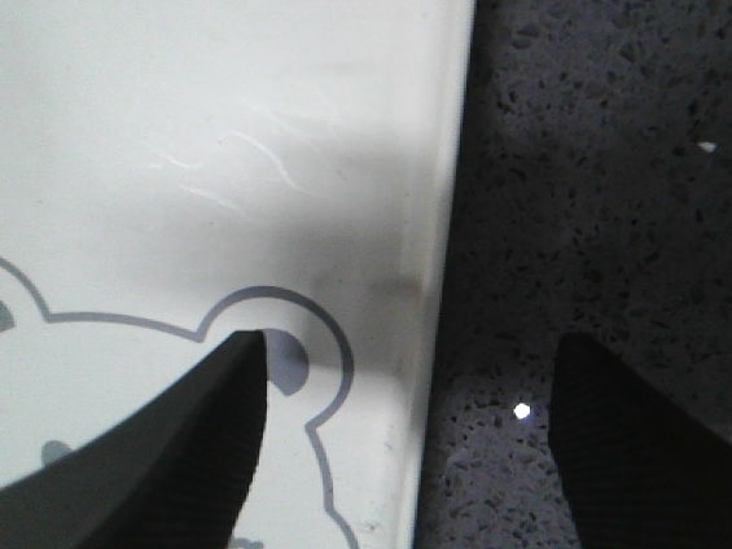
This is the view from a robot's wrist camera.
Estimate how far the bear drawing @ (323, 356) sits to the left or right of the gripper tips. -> Around 1.9 cm left.
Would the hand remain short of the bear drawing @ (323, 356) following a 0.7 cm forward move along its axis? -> Yes.
